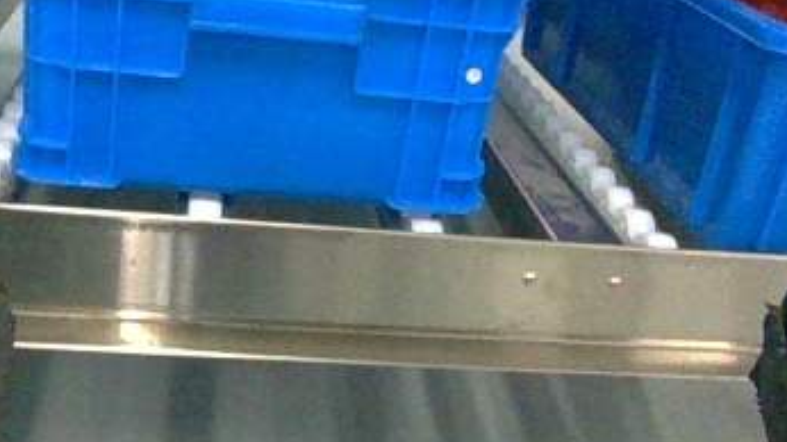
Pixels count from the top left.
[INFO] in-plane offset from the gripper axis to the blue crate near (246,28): left 2 in, down 6 in
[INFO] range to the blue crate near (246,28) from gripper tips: 17 in
